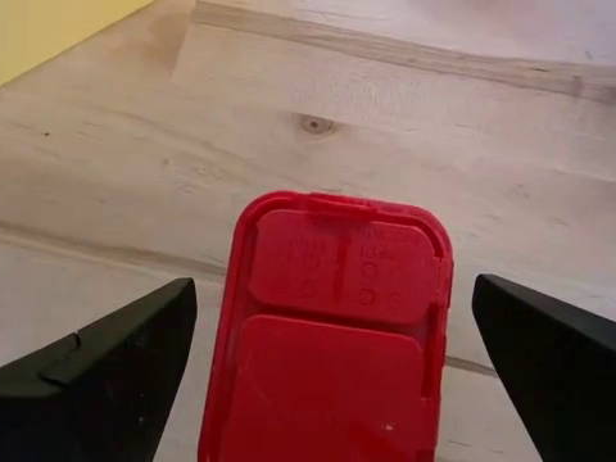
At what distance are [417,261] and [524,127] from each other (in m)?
0.122

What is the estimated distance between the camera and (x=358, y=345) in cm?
8.6

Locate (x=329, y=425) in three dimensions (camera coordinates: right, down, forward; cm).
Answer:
(0.4, 3.9, 8.4)

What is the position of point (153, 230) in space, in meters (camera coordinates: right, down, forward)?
(-0.064, 0.000, 0.174)

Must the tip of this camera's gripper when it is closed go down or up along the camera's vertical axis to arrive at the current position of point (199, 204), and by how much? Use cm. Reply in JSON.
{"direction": "up", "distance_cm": 2.9}

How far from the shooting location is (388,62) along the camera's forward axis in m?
0.184

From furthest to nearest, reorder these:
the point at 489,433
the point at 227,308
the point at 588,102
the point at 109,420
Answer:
the point at 588,102, the point at 489,433, the point at 227,308, the point at 109,420

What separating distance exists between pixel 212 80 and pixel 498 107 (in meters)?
0.124

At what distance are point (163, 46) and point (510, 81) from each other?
0.504 ft

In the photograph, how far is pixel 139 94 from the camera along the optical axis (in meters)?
0.184

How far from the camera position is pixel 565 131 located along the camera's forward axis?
17.6cm

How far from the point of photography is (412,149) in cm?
17.7

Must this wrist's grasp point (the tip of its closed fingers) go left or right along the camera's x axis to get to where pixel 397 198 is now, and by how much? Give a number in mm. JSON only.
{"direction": "right", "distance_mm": 26}

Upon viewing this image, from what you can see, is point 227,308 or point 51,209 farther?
point 51,209

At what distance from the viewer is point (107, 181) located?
17.8 centimetres

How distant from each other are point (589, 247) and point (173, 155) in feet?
0.574

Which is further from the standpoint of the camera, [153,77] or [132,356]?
[153,77]

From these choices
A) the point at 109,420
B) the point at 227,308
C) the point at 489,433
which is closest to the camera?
the point at 109,420

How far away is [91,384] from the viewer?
63 mm

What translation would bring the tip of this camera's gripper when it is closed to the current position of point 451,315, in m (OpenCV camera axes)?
(0.046, 0.015, 0.056)

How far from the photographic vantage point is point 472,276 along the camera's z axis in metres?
0.167

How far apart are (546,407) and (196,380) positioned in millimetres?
123

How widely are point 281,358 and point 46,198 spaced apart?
5.71 inches

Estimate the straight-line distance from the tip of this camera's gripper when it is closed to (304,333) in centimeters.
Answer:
2.5

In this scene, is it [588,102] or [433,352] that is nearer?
[433,352]

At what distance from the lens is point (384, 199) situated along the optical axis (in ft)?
0.569

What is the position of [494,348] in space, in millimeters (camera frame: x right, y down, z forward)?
(44, 28, 99)
